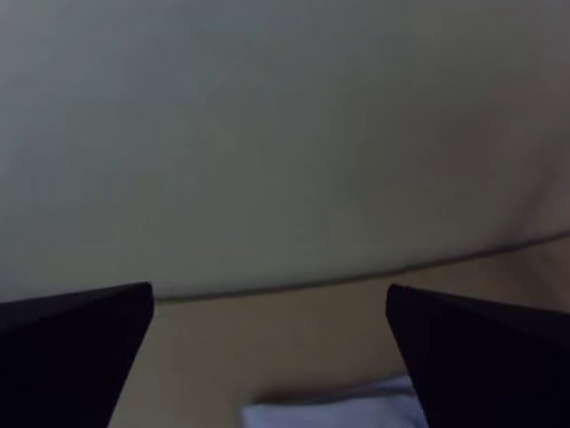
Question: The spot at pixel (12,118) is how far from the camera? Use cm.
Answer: Roughly 35.0 centimetres.

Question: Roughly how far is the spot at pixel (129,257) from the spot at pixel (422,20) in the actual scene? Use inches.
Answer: 18.6 inches

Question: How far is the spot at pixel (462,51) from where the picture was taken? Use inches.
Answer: 16.5 inches from the camera.

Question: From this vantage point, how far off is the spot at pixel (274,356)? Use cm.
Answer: Its depth is about 50.2 centimetres.

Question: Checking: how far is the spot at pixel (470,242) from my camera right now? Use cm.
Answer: Its depth is about 64.7 centimetres.

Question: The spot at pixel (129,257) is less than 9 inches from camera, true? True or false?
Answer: false

